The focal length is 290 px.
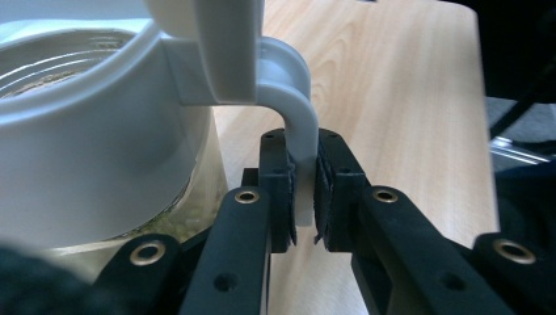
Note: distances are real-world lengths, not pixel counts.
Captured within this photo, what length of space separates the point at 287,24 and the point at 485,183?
0.22m

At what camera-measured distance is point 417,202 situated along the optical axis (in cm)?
15.5

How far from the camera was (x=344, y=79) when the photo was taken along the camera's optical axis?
0.23 metres

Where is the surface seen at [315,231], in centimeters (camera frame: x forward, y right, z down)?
(14.2, 1.9, 3.7)

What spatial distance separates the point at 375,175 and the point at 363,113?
0.05 m

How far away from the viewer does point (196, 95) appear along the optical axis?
73 millimetres

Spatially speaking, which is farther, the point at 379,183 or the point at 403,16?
the point at 403,16

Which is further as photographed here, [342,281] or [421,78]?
[421,78]

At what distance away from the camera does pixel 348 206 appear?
0.08m

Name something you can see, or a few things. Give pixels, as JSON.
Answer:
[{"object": "white collar", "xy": [84, 151]}]

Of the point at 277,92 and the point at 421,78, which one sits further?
the point at 421,78

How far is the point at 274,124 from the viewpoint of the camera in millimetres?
192

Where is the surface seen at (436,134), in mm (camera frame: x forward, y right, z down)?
(190, 106, -16)

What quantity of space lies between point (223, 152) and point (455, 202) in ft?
0.44

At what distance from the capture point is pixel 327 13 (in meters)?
0.31

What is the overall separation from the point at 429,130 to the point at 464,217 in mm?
65

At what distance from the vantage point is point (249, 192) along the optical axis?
7.2cm

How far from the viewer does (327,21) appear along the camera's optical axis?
0.964ft
